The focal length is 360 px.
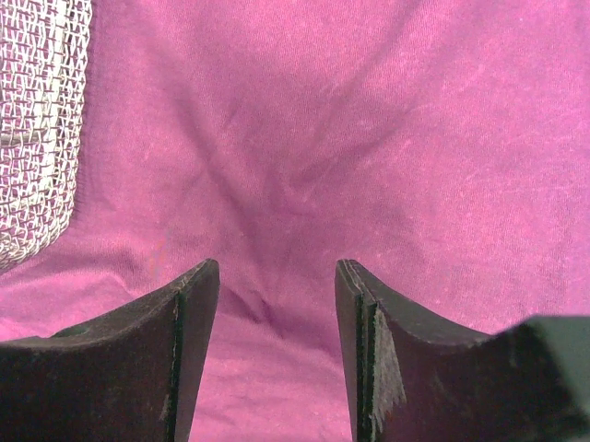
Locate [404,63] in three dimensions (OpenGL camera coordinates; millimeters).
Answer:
(50, 74, -165)

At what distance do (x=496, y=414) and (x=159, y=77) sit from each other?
181 mm

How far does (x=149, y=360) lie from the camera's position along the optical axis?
73mm

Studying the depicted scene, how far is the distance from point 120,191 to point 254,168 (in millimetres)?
72

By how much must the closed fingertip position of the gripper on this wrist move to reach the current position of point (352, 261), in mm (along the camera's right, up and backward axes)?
(30, 3, 12)

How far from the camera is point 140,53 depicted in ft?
0.553

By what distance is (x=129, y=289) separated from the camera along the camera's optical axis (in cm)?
20.2

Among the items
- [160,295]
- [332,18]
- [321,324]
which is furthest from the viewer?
[321,324]

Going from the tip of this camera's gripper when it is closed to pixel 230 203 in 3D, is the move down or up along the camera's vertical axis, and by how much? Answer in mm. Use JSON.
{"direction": "up", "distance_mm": 28}

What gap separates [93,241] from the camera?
196 millimetres

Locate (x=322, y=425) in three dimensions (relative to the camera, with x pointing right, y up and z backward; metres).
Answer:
(0.017, -0.126, -0.225)

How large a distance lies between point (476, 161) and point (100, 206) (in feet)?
0.633

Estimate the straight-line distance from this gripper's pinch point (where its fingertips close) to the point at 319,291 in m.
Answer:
0.058

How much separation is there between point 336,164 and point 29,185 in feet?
0.462

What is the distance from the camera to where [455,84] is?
0.167 meters

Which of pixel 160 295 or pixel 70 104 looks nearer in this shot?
pixel 160 295

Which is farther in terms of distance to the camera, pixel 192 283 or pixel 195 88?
pixel 195 88

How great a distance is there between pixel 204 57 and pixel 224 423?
212mm

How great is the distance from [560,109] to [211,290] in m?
0.178

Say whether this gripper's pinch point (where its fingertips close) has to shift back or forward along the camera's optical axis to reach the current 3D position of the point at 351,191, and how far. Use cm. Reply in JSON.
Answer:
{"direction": "forward", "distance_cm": 3.4}

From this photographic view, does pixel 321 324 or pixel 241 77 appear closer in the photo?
pixel 241 77

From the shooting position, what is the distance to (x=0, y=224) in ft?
0.495

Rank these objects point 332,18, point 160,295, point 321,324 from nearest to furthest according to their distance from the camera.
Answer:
point 160,295, point 332,18, point 321,324

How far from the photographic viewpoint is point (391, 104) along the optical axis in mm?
171

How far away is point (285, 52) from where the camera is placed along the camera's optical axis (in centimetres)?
16.6

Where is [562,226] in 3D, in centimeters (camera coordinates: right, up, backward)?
(13.8, -0.1, -18.5)

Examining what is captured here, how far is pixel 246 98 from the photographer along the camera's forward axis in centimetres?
17.2
